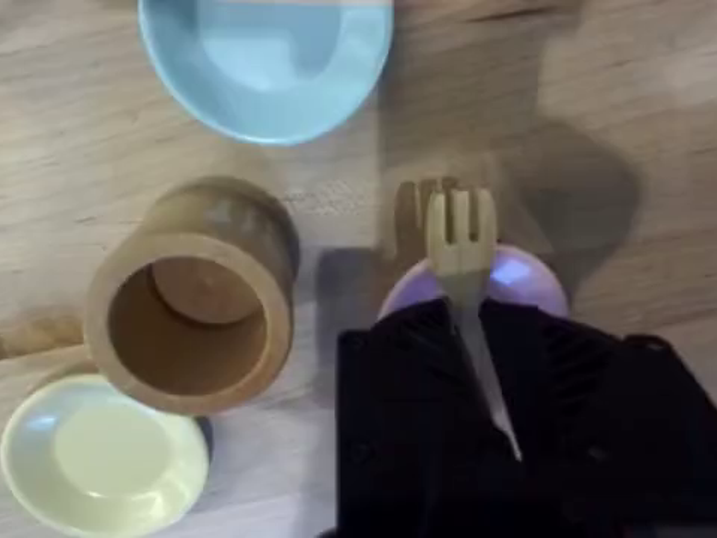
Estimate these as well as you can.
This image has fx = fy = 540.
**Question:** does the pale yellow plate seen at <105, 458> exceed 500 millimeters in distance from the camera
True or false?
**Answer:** False

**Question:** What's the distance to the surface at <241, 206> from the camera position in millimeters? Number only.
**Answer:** 184

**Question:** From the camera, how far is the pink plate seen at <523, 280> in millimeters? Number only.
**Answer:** 213

